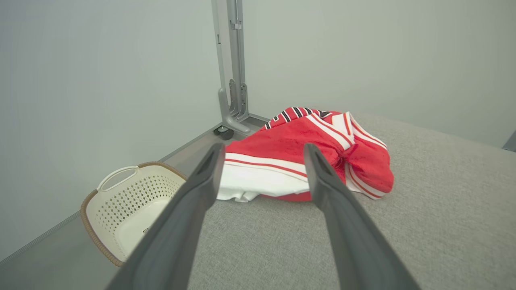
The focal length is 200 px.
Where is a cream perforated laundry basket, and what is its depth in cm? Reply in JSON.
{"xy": [122, 208], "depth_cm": 58.6}
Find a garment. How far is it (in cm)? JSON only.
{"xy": [264, 170], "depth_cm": 24.4}
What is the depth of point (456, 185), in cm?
24.9
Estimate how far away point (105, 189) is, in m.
0.565
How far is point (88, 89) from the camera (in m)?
0.485
